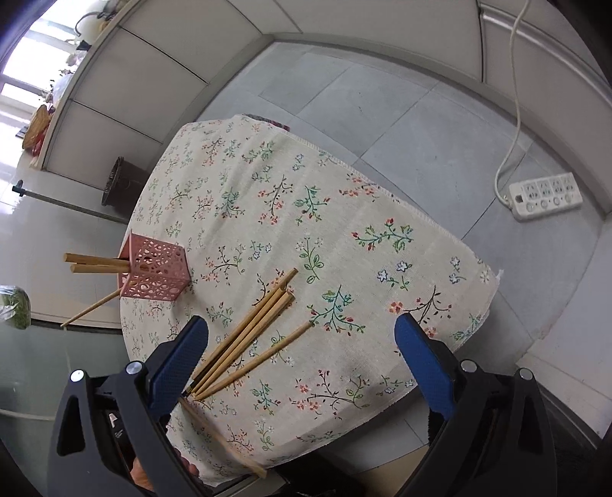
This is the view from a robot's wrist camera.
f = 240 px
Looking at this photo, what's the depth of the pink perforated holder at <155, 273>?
About 28.3 centimeters.
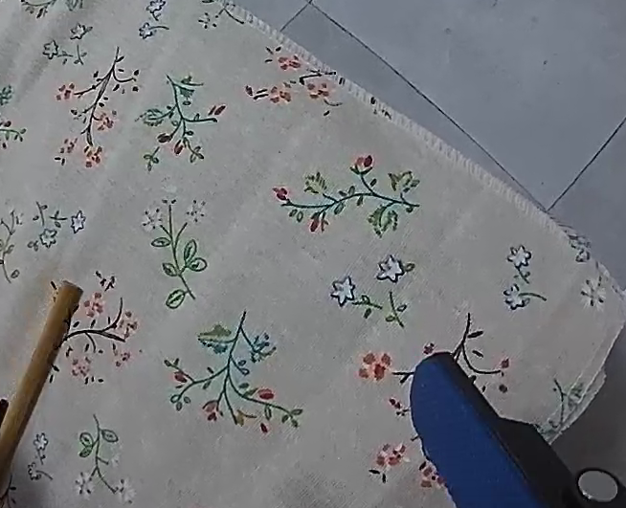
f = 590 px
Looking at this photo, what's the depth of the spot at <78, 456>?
About 23.8 centimeters.
